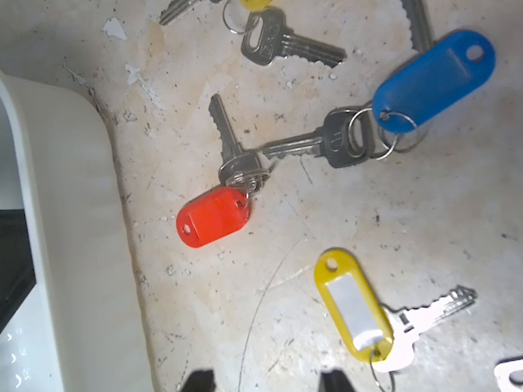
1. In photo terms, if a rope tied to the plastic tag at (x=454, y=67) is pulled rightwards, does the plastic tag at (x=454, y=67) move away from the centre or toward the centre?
Away from the centre.
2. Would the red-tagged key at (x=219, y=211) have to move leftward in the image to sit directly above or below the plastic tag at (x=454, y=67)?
No.
